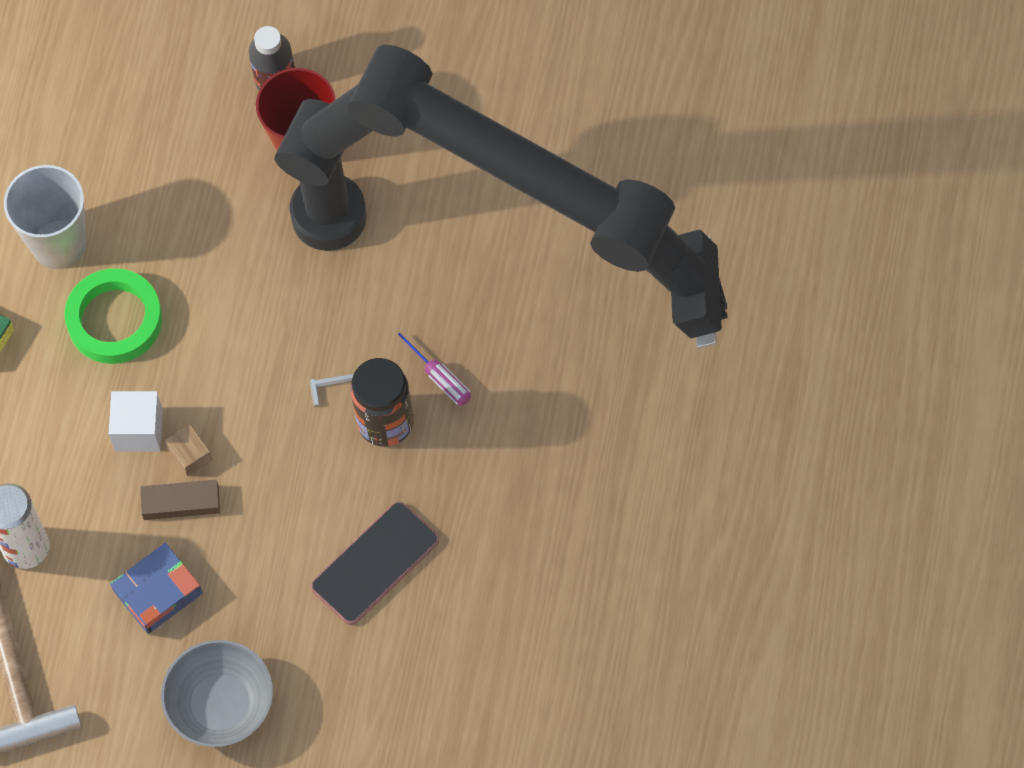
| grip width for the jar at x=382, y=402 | 0.2 feet |
